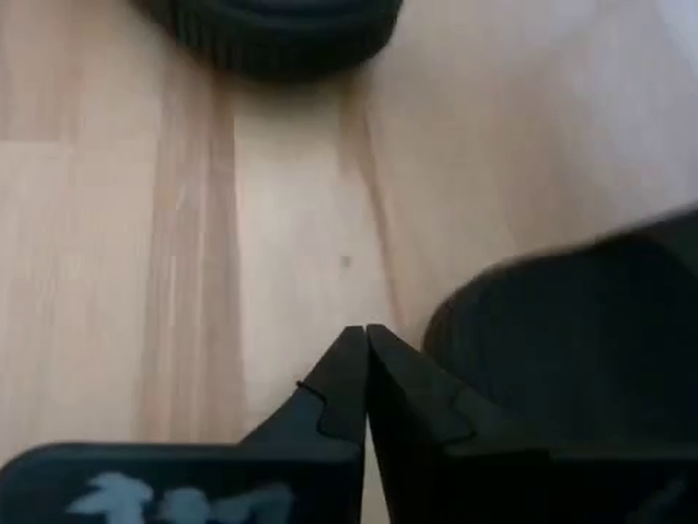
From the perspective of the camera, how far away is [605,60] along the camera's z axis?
228mm

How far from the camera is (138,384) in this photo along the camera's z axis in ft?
0.369

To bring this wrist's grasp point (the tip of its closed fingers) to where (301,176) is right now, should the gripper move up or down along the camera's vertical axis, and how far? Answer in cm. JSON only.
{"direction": "up", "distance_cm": 4.6}

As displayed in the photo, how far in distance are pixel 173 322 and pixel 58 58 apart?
93 mm

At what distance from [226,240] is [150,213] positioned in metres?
0.023

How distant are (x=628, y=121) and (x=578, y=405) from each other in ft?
0.472

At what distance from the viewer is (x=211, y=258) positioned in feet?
0.430

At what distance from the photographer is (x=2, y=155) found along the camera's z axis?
0.404 feet

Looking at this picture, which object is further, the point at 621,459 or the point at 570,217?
the point at 570,217

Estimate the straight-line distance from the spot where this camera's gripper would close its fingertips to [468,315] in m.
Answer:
0.039

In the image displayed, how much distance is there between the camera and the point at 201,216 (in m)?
0.135

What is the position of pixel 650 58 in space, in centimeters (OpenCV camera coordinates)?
(14.9, -10.1, 24.1)

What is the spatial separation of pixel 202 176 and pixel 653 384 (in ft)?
0.485

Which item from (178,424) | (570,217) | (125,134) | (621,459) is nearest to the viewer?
(621,459)

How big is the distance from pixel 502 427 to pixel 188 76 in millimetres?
144

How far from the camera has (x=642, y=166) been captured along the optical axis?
203 millimetres

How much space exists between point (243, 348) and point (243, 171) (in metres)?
0.056

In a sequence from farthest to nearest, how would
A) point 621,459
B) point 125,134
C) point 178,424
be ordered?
point 125,134, point 178,424, point 621,459

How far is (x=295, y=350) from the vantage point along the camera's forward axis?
12.8cm

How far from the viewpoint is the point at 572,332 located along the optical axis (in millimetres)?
141

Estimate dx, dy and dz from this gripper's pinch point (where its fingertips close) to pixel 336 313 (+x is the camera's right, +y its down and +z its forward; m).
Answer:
(-0.007, -0.004, 0.027)

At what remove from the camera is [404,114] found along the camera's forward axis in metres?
0.174

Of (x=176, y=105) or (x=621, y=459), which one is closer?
(x=621, y=459)

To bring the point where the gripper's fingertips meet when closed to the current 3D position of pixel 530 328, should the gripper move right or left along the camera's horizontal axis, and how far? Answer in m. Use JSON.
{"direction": "right", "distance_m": 0.048}

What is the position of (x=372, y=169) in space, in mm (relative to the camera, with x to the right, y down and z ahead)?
(8, -31, 160)

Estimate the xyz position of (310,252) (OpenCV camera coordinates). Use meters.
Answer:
(-0.012, -0.003, 0.141)

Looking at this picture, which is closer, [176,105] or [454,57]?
[176,105]
